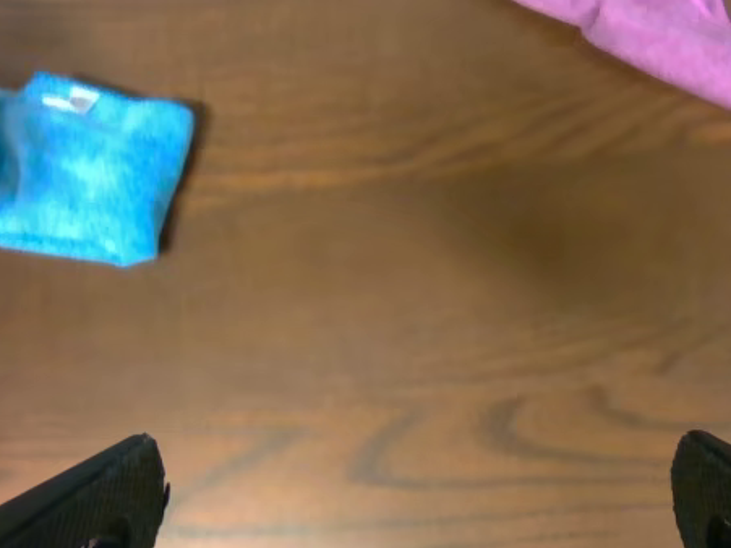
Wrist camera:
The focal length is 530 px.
To aim the arm at the cloth at (80, 146), jog it 237 mm to the left and 5 mm up.
To be level with the cloth at (80, 146), the gripper must still advance 307 mm.
